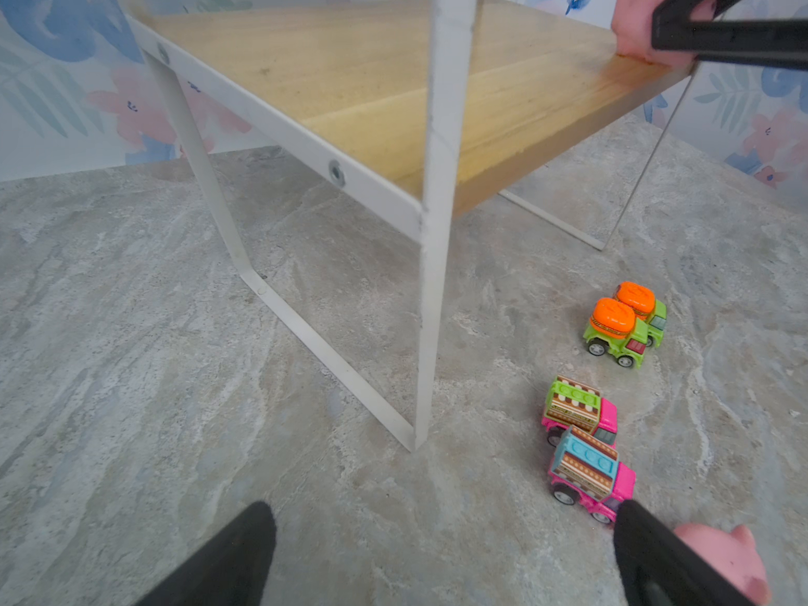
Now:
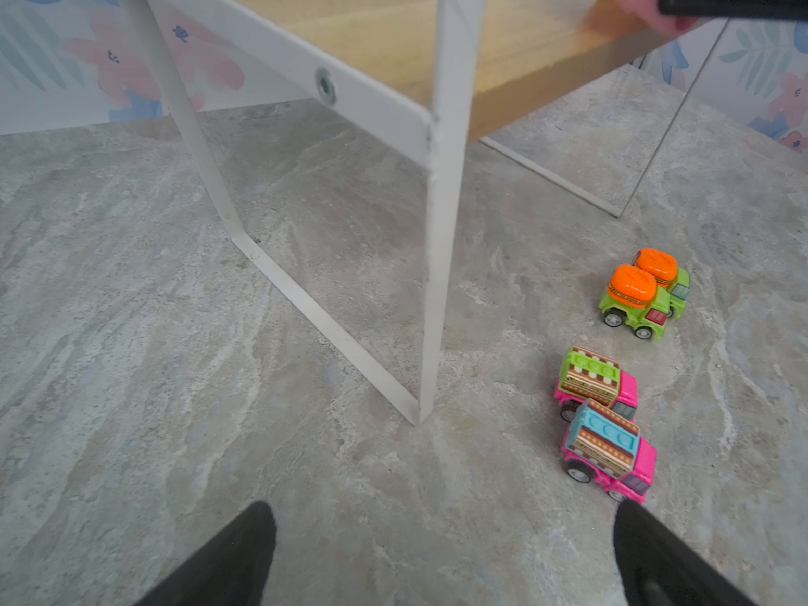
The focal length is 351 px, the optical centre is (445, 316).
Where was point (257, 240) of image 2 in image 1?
[264, 276]
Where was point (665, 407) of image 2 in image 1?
[646, 432]
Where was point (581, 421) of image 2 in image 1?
[564, 447]
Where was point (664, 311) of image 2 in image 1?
[642, 341]
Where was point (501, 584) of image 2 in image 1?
[492, 603]
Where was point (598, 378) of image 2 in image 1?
[580, 405]
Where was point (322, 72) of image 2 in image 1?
[333, 163]
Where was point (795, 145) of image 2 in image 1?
[768, 179]
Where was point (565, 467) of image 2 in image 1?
[552, 490]
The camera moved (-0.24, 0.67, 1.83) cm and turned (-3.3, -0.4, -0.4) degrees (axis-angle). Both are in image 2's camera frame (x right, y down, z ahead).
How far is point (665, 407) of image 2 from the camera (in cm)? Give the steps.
Match in image 1: (646, 432)
Lens distortion: small
Without the rotation = (646, 432) rotated by (3.3, 0.4, 0.4) degrees = (645, 412)
Shift in x = 645 - 665 = -20 px
Pixels from centre = 645 - 445 = 200 px
Depth = (focal length * move right - pixels from centre * move ahead) / shift = (351 * (-0.24) - 200 * 1.83) / (-20) = (-84.24 - 366) / (-20) = -450.24 / (-20) = 22.5 cm
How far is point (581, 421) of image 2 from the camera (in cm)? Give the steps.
Match in image 1: (564, 447)
Lens distortion: small, but non-square pixels can throw off triangulation
Estimated depth ~ 17.9 cm
